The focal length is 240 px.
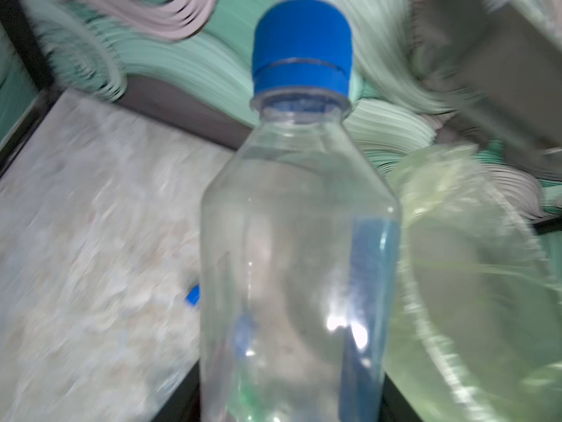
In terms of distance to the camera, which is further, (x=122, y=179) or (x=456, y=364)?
(x=122, y=179)

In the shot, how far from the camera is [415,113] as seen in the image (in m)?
0.441

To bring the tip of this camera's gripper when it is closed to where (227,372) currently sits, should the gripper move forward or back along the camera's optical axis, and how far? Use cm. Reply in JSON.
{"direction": "back", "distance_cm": 2.6}

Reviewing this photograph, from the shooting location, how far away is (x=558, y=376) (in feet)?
0.755

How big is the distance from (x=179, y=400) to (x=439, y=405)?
22.2 cm

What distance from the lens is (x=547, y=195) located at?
22.67 inches

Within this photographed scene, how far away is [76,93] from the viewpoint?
1.404 feet

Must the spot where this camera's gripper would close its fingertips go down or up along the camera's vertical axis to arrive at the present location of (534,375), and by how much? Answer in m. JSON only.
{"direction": "down", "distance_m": 0.107}

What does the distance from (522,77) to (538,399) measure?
0.278 metres

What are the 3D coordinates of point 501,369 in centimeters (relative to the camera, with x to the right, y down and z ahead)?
(25.6, 17.2, 26.9)

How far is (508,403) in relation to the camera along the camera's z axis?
228 mm

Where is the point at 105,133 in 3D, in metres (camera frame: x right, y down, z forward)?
(-0.311, -0.128, 0.423)

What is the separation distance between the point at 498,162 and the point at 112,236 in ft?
2.488

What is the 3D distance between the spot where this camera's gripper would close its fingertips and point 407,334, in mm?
154

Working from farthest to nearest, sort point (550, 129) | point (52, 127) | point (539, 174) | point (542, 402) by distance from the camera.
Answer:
1. point (539, 174)
2. point (52, 127)
3. point (550, 129)
4. point (542, 402)

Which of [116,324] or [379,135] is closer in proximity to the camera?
[116,324]

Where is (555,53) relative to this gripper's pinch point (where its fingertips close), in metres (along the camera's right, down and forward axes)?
(0.219, -0.170, 0.098)

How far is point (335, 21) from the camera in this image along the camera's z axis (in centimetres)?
7.4

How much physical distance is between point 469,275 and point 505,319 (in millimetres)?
64

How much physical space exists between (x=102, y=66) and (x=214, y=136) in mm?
209

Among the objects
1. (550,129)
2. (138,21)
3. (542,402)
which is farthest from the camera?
(138,21)

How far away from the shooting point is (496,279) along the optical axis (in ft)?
1.083

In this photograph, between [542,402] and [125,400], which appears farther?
[125,400]

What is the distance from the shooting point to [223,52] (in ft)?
1.248

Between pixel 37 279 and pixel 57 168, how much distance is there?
6.33 inches

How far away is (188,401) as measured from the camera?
0.062 metres

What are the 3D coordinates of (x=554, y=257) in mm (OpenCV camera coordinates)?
(744, 117, 636)
